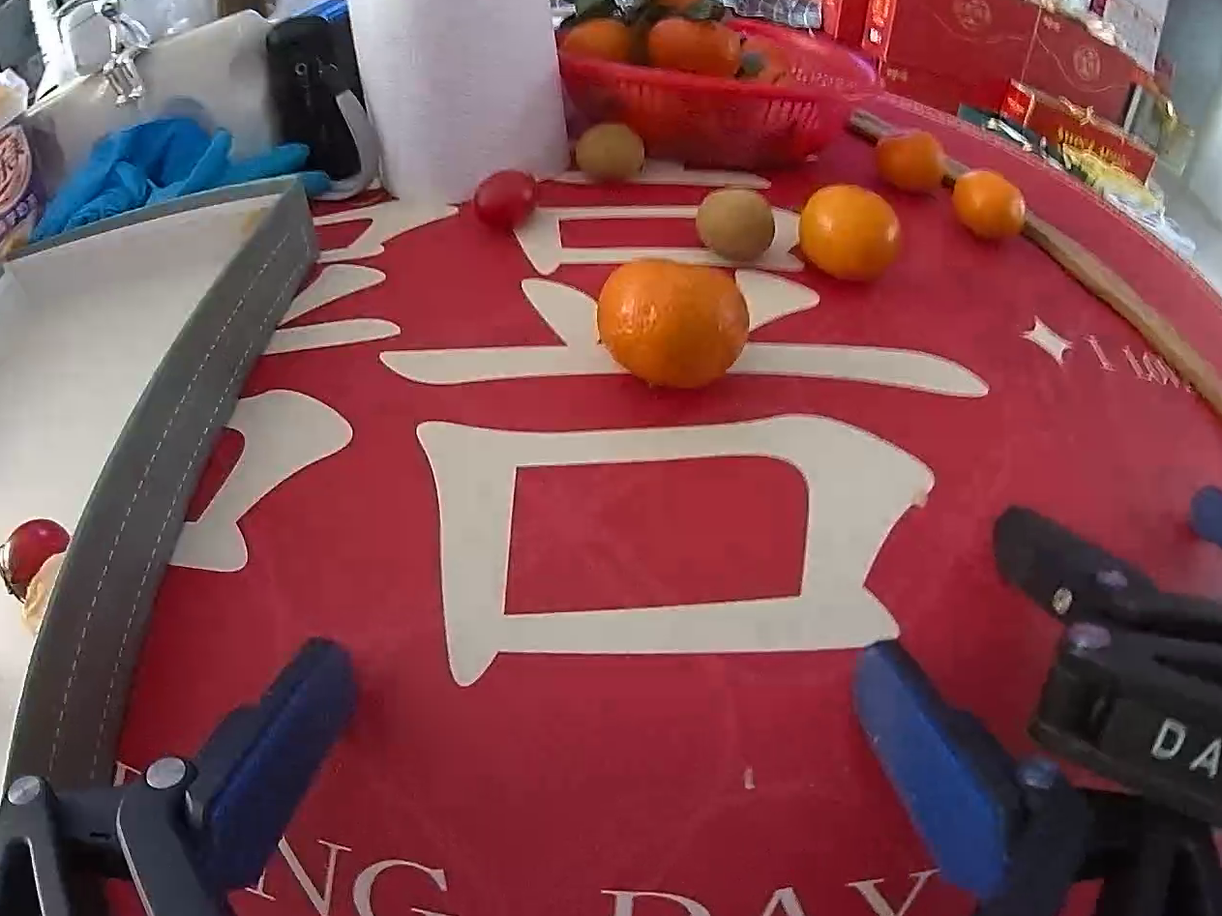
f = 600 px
Operator: Which has the larger distance to the camera, the small brown fruit at (731, 219) or the orange at (672, 323)? Format: JSON
Robot: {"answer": "small brown fruit"}
Operator: What does the orange at (672, 323) measure across in metres? Format: JSON
Robot: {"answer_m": 0.038}
